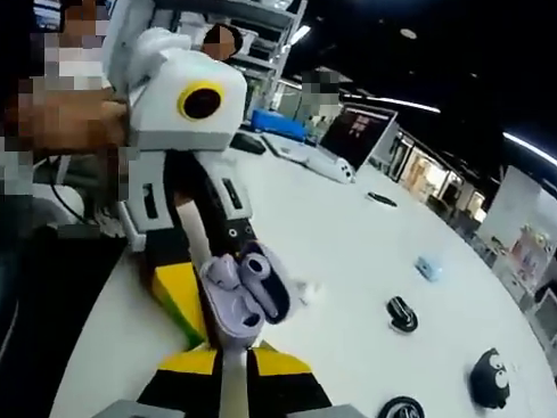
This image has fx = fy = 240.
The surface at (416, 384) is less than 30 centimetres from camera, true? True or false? True.
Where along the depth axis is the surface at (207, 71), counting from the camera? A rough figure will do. About 12 centimetres.
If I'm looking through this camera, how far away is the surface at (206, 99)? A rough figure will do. About 13 centimetres.
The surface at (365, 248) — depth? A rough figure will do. About 31 centimetres.
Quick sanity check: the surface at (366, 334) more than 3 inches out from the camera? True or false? True.
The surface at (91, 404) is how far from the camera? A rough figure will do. About 5 centimetres.
